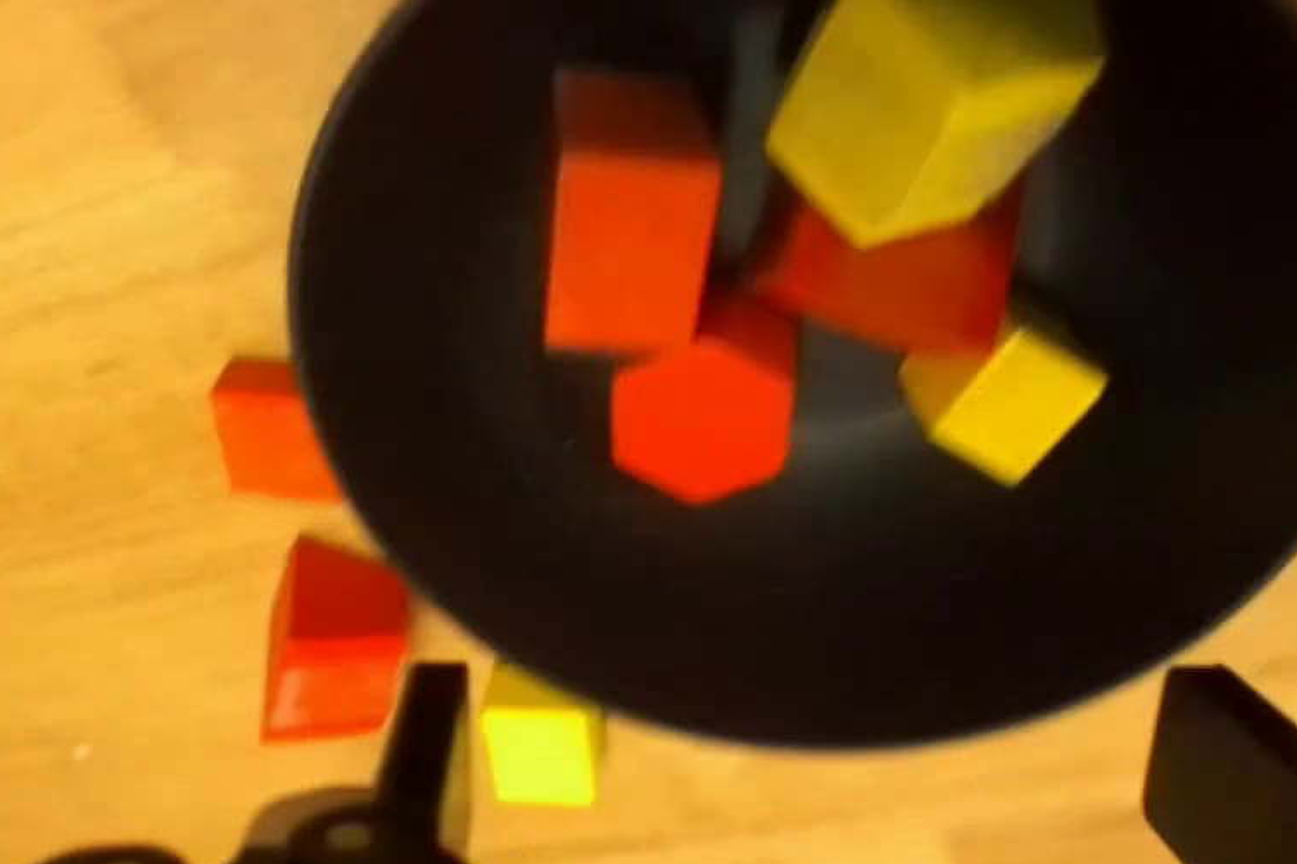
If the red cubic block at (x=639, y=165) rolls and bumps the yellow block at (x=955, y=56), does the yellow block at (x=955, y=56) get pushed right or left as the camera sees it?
Right
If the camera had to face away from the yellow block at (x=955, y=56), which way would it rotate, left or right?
Left
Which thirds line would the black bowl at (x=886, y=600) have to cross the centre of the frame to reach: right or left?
Left
